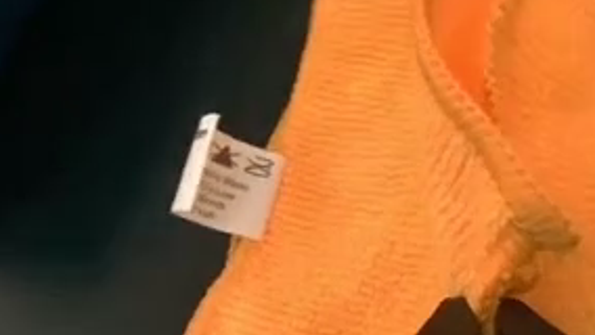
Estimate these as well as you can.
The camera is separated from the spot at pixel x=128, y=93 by 214 millimetres.
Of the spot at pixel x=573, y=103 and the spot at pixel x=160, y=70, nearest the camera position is the spot at pixel x=573, y=103.
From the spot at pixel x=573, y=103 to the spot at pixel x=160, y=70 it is 125 millimetres.
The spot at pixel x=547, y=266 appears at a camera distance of 118 millimetres.
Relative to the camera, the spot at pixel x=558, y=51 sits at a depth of 137 millimetres.
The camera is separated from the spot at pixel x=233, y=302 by 155 millimetres.
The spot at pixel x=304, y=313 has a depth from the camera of 144 millimetres.
